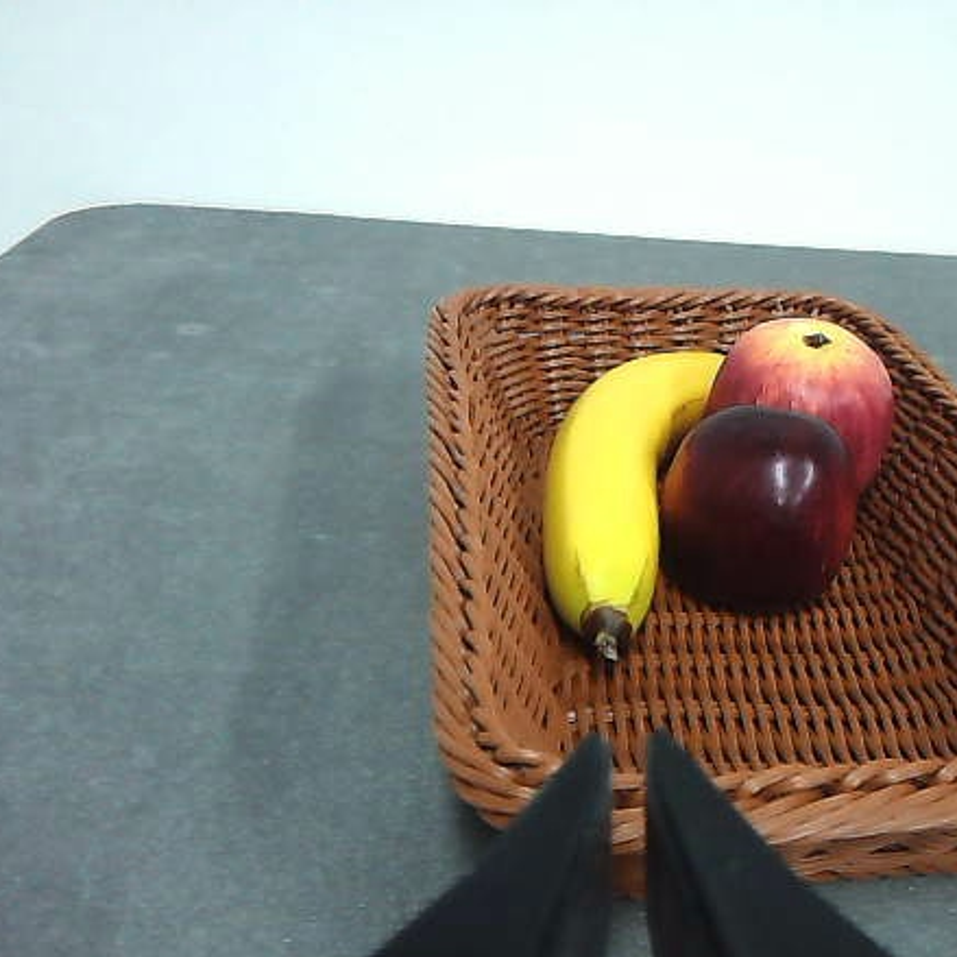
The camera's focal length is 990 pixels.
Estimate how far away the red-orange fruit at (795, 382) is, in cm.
35.7
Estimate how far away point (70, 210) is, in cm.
66.1
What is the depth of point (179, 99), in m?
0.628
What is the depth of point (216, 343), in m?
0.495
